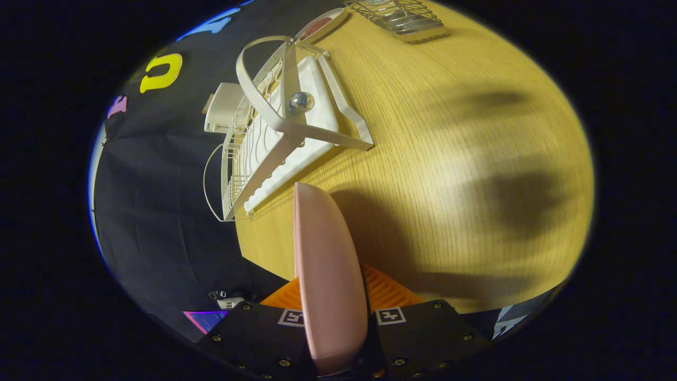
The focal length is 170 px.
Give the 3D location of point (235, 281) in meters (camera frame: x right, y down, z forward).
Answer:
(-0.642, 0.576, 0.763)

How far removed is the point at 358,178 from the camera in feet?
0.541

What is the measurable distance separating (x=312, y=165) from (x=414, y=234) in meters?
0.157

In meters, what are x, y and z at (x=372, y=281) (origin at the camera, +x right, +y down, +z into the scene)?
(0.019, 0.066, 0.104)

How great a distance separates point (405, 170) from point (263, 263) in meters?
0.418

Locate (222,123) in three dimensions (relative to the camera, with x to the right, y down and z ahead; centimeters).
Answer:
(-37.5, -26.3, 39.4)

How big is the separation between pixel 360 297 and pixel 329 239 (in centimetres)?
4.0

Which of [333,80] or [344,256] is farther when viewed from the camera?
[333,80]

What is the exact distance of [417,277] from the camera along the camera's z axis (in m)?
0.116

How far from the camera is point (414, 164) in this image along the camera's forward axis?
0.124 m

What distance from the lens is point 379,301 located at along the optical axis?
3.12 inches

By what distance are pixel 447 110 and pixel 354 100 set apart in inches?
4.25

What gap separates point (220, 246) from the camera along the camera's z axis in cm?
76.9

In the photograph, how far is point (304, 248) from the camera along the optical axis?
0.268 feet

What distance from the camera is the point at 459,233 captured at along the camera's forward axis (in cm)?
9.7

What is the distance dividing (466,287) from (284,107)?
191mm

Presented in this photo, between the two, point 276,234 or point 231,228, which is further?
point 231,228

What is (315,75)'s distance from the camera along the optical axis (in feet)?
0.603

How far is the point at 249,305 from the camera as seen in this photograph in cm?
6.5

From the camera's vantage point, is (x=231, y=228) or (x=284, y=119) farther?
(x=231, y=228)

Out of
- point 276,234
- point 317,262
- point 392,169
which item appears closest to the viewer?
point 317,262

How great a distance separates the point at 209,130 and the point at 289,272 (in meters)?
0.538

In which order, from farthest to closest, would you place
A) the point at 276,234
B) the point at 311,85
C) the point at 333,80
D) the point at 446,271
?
the point at 276,234 → the point at 311,85 → the point at 333,80 → the point at 446,271
